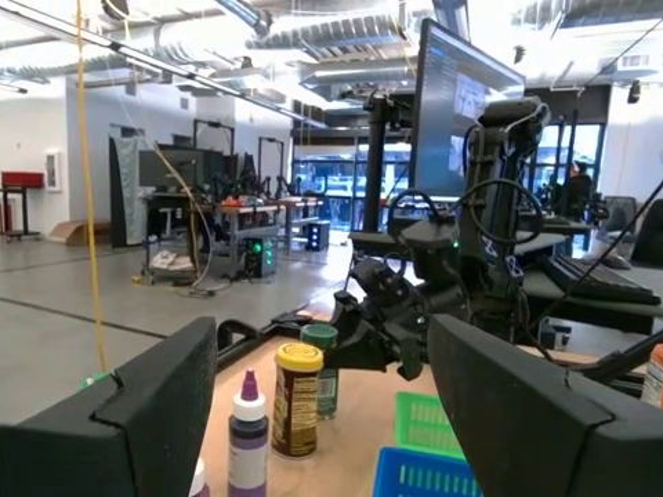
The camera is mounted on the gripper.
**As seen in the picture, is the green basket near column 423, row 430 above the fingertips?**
no

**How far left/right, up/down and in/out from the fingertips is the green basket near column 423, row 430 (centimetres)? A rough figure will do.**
14cm to the right, 28cm down, 28cm forward

